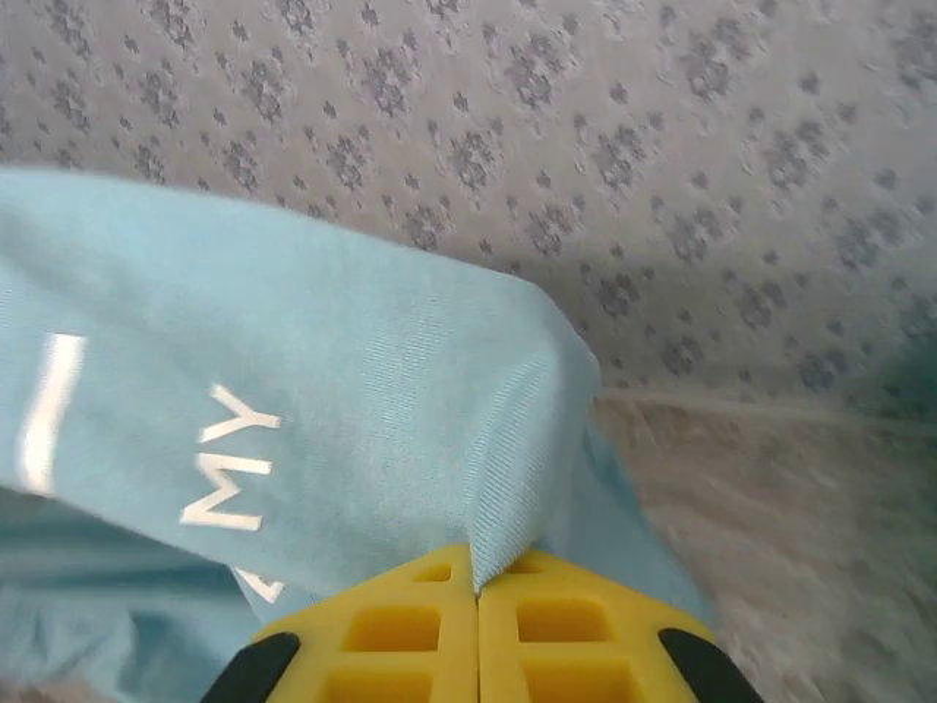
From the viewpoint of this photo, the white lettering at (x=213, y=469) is 4.8 inches away.
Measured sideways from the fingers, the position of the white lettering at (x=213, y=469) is 2.2 inches to the left.
